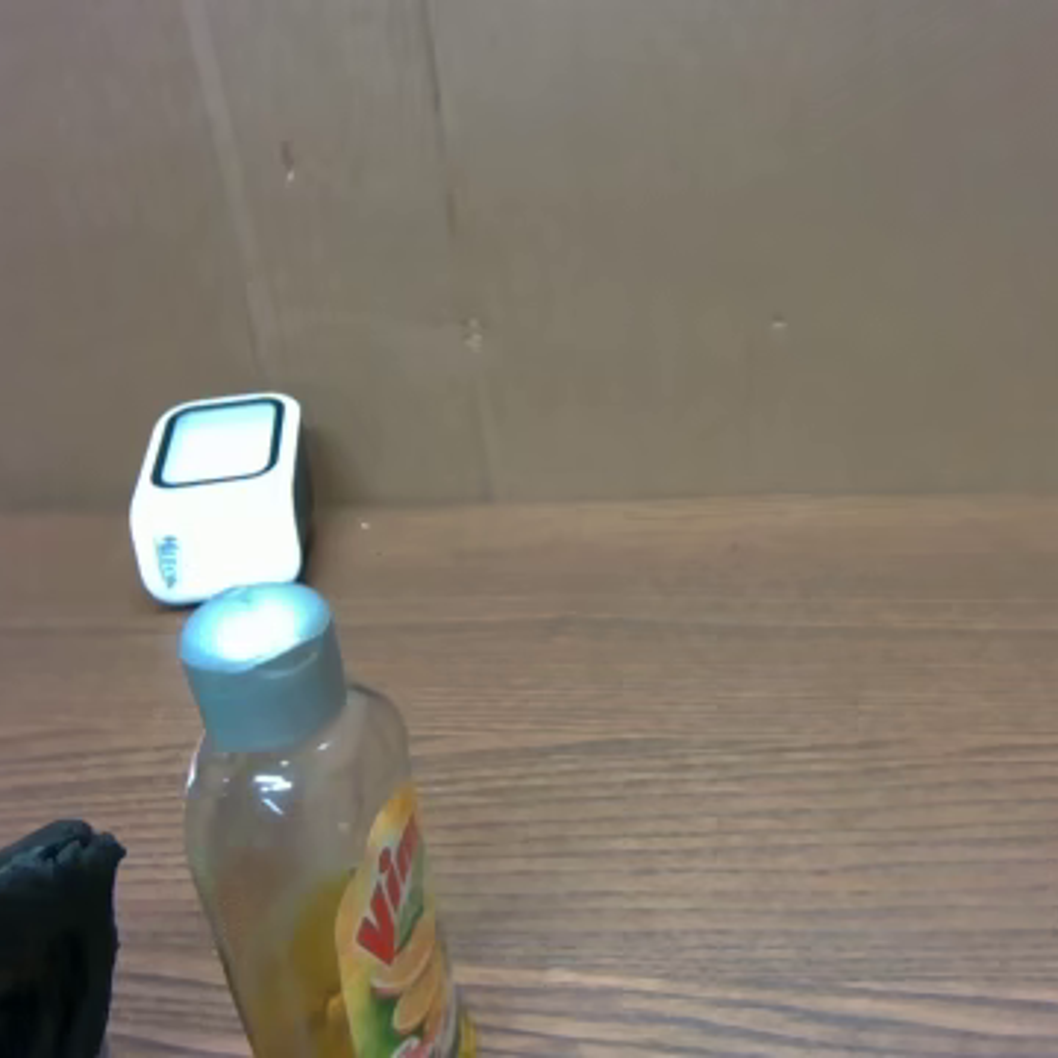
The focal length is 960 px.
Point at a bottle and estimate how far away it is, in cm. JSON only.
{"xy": [307, 850], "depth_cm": 20.2}
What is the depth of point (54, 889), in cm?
8.2
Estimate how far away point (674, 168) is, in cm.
55.5
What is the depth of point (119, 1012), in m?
0.30
